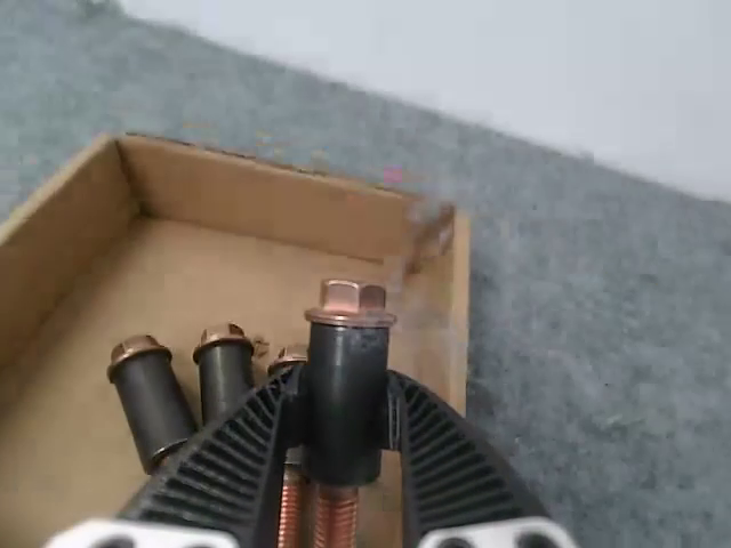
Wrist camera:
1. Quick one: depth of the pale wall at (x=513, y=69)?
That's 0.360 m.
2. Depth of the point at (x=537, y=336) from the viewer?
It's 0.251 m away.
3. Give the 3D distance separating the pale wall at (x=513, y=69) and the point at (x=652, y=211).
Best guess: 0.137 m.
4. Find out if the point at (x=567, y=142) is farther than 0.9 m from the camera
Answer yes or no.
No
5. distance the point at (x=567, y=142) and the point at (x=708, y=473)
Straight line: 0.251 m.
